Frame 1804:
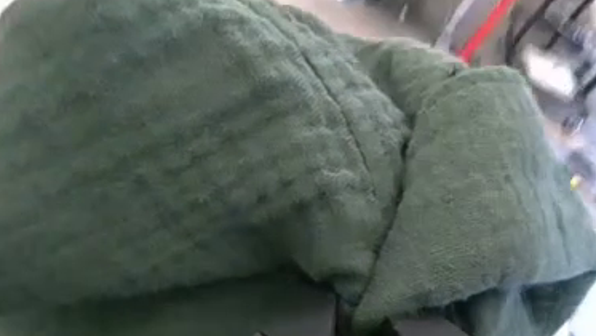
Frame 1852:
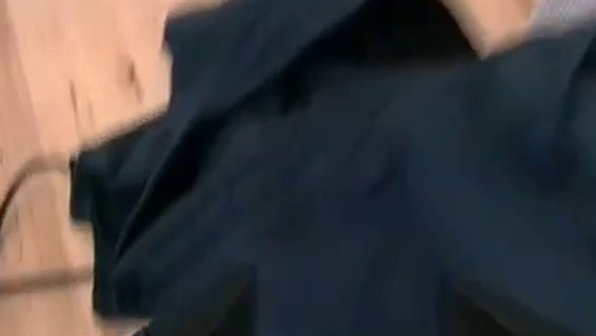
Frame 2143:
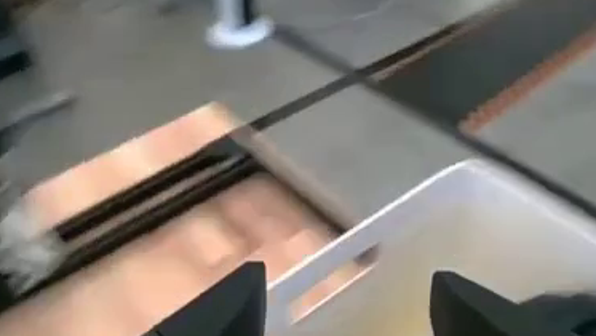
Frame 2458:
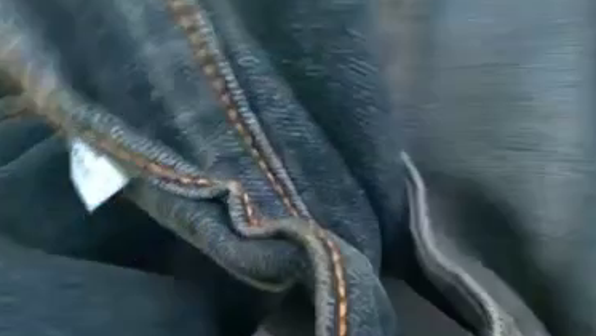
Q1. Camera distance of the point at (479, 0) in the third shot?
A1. The distance between the lens and the point at (479, 0) in the third shot is 106.4 inches.

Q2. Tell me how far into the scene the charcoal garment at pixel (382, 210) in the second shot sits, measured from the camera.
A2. Relative to the camera, the charcoal garment at pixel (382, 210) in the second shot sits at a depth of 8.2 inches.

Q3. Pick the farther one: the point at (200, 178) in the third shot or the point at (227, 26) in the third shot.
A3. Between the point at (200, 178) in the third shot and the point at (227, 26) in the third shot, the more distant from the lens is the point at (227, 26) in the third shot.

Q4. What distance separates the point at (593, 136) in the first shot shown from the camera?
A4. The point at (593, 136) in the first shot shown lies at roughly 124.6 inches from the camera.

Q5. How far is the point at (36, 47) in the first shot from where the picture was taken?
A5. The point at (36, 47) in the first shot has a depth from the camera of 4.1 inches.

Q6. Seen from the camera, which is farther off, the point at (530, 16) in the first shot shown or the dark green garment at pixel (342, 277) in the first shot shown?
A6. Comparing the dark green garment at pixel (342, 277) in the first shot shown and the point at (530, 16) in the first shot shown, the more distant object is the point at (530, 16) in the first shot shown.

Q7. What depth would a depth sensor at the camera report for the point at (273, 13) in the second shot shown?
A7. The camera is separated from the point at (273, 13) in the second shot shown by 10.7 inches.

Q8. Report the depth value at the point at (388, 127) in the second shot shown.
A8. The distance from the camera to the point at (388, 127) in the second shot shown comes out to 8.1 inches.

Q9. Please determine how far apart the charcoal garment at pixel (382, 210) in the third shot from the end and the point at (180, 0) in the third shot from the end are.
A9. The Euclidean distance from the charcoal garment at pixel (382, 210) in the third shot from the end to the point at (180, 0) in the third shot from the end measures 13.3 inches.

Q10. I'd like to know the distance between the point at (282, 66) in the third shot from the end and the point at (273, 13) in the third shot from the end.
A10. The actual distance between the point at (282, 66) in the third shot from the end and the point at (273, 13) in the third shot from the end is close to 1.1 inches.

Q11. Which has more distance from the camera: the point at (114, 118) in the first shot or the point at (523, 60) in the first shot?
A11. Of the point at (523, 60) in the first shot and the point at (114, 118) in the first shot, the more distant from the viewpoint is the point at (523, 60) in the first shot.

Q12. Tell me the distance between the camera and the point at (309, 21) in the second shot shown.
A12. The camera sees the point at (309, 21) in the second shot shown at a depth of 10.3 inches.

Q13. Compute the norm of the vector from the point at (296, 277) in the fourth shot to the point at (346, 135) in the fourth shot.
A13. The direct distance between the point at (296, 277) in the fourth shot and the point at (346, 135) in the fourth shot works out to 1.3 inches.

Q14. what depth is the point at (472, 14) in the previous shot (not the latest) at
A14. Along the camera's viewing axis, the point at (472, 14) in the previous shot (not the latest) is 102.2 inches out.

